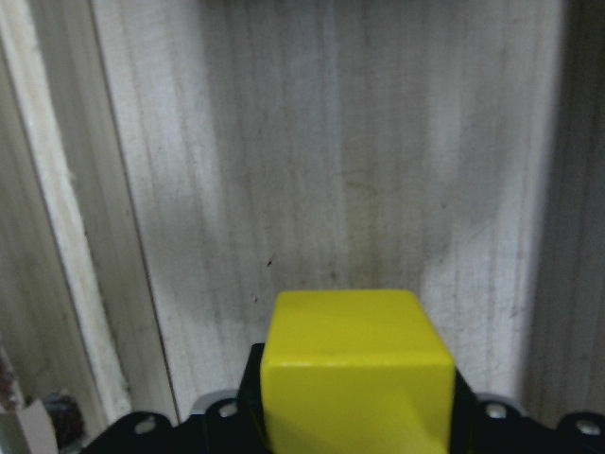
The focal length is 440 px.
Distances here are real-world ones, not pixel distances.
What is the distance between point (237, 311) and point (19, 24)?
11.6 cm

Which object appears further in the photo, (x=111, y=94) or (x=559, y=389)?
(x=559, y=389)

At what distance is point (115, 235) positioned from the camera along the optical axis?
0.472ft

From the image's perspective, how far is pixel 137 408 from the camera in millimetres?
150

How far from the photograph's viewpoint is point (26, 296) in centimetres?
10.7

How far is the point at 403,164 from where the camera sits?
0.161m

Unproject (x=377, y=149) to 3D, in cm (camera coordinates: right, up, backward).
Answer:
(2.4, 2.7, -15.9)

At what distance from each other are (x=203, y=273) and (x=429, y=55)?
0.113m

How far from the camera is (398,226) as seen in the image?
0.169 m

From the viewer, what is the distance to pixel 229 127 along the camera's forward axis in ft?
0.502

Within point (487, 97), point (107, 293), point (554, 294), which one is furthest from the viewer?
point (554, 294)

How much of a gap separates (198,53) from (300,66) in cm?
3.3

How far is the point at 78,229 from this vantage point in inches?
4.96

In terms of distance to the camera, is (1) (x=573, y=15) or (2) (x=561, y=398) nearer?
(1) (x=573, y=15)

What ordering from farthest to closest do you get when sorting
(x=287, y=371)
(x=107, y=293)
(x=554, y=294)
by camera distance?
(x=554, y=294), (x=107, y=293), (x=287, y=371)

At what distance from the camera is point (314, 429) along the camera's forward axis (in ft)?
0.380

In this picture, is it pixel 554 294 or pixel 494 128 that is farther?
pixel 554 294

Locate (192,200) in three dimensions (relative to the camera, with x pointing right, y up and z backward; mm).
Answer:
(-43, 9, -160)

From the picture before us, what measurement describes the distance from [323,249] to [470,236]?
0.188 ft

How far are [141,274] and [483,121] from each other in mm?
136

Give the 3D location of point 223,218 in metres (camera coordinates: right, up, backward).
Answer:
(-0.032, 0.003, -0.163)

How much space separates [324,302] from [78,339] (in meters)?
0.074

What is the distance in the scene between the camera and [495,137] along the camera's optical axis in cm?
16.0
